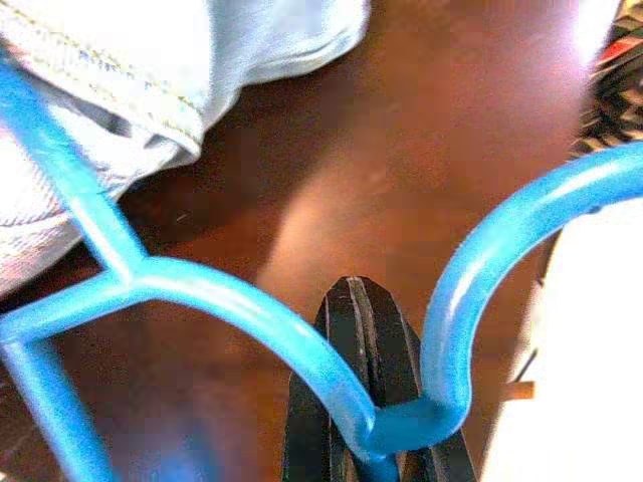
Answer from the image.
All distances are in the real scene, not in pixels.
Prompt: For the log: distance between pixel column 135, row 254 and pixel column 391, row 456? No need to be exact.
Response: About 2 in.

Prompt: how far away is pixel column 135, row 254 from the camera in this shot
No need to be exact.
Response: About 3 in.

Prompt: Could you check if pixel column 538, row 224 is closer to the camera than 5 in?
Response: Yes.

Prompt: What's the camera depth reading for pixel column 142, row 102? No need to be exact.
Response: About 3 in.

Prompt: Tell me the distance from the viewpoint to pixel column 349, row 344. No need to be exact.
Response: About 3 in.

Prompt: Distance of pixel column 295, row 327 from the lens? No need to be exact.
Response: About 3 in.

